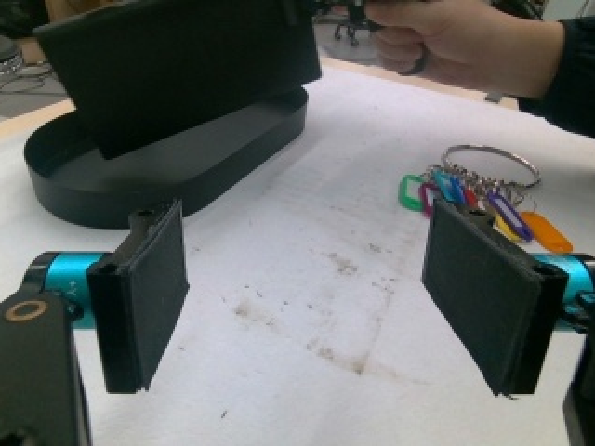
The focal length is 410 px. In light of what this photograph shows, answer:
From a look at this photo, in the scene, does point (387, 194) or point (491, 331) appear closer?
point (491, 331)

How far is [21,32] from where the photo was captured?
2.269m

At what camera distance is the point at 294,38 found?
0.300 metres

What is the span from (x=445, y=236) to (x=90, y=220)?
234 millimetres

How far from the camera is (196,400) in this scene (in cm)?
18.1

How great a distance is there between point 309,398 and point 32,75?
8.536 feet

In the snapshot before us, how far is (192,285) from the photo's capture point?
23.6 cm

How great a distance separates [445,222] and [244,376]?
0.428 feet

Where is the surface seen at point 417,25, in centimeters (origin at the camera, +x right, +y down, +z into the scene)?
(9.3, -15.5, 32.1)

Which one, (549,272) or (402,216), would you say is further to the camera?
(402,216)

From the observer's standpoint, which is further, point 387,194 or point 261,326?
point 387,194

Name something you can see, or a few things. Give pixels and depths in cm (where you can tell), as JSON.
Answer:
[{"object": "tray", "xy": [90, 183]}, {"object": "wallet", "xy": [183, 64], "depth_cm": 28.3}]

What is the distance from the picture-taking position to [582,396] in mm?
74

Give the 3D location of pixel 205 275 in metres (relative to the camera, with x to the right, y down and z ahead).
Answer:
(-0.056, 0.032, 0.243)

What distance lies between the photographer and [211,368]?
19.4 centimetres

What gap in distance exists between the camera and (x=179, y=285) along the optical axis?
10.5 centimetres

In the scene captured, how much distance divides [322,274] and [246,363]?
0.080 m

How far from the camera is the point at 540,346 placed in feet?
0.255
